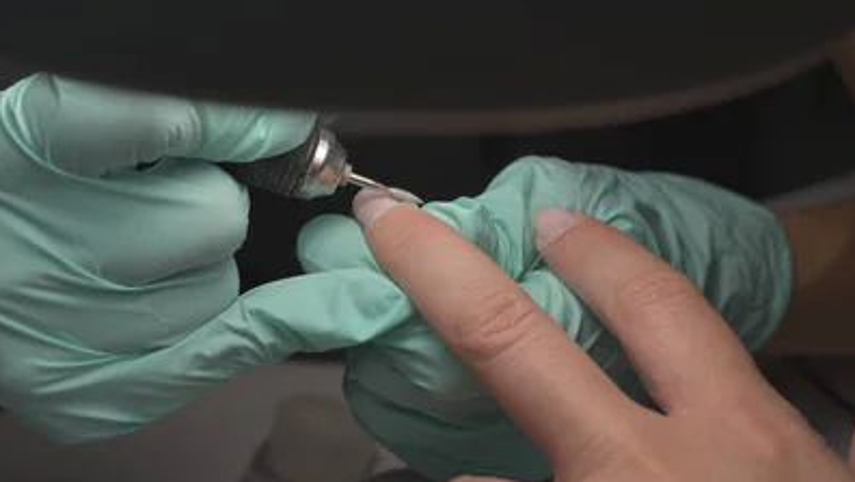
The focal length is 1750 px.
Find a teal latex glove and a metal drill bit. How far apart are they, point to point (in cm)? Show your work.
Teal latex glove: pixel (504, 228), depth ≈ 43.3 cm
Metal drill bit: pixel (383, 189), depth ≈ 41.5 cm
Offset in the image plane ≈ 3.1 cm
Depth offset = 43.3 − 41.5 = 1.8 cm
Straight-line distance = √(offset in the image plane² + depth offset²) = √(3.1² + 1.8²) = 3.6 cm
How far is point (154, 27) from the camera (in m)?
0.24
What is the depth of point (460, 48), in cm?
24.7
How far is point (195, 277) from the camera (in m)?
0.42
